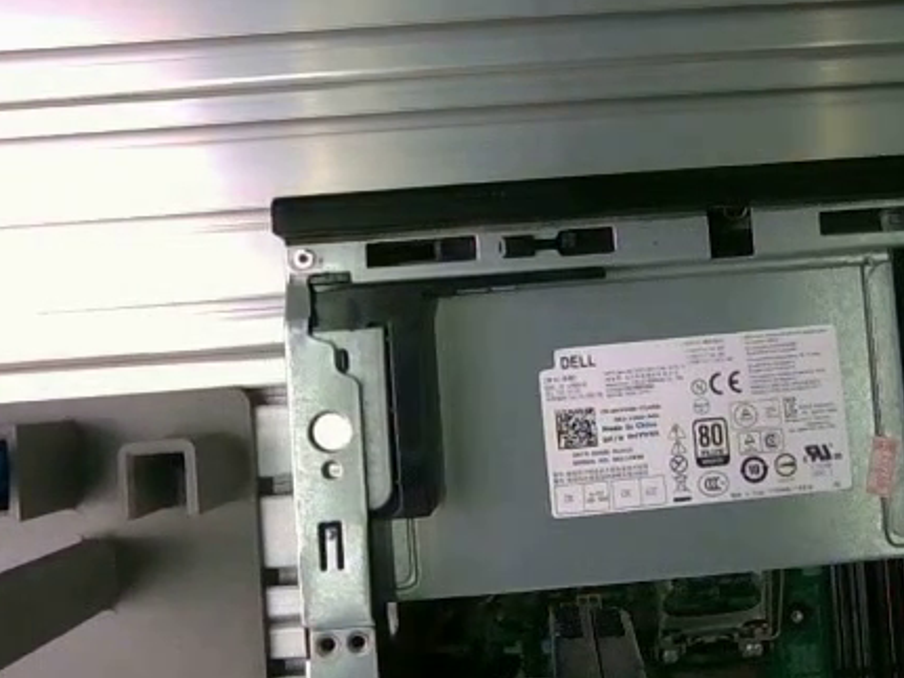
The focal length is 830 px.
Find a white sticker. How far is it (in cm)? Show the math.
Location: (672, 422)
Endpoints: (546, 435), (844, 407)
Size in the image = √((844 − 546)² + (435 − 407)²) = 299 px
Physical size ≈ 7.7 cm
Depth = focal length × physical size / size in the image = 830 × 7.7 / 299 = 21.4 cm
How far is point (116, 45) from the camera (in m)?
0.370
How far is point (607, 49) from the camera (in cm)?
37.5
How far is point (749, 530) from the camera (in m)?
0.211
